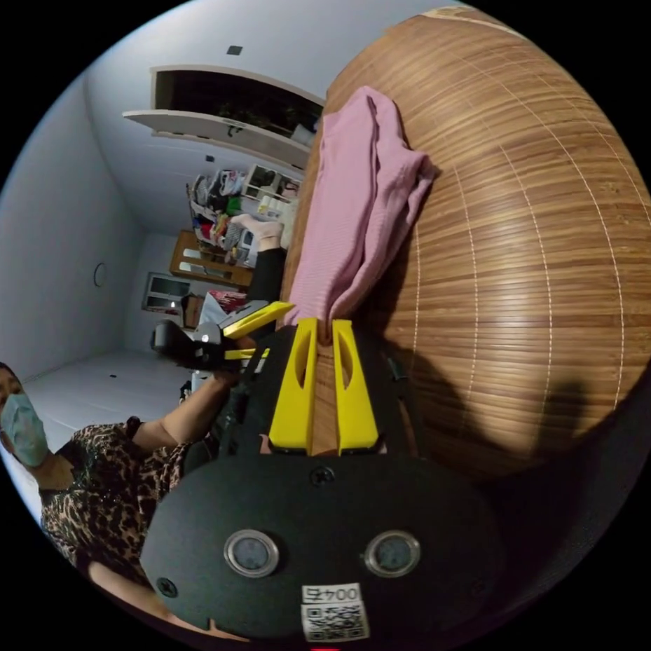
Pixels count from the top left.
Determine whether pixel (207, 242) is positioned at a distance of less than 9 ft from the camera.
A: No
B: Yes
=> A
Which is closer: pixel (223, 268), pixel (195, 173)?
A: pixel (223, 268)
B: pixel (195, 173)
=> B
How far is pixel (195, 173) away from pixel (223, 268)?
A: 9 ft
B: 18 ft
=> A
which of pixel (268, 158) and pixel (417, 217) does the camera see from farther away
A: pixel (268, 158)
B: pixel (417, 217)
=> A
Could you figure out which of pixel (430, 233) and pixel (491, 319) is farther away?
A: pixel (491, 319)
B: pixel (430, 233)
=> B
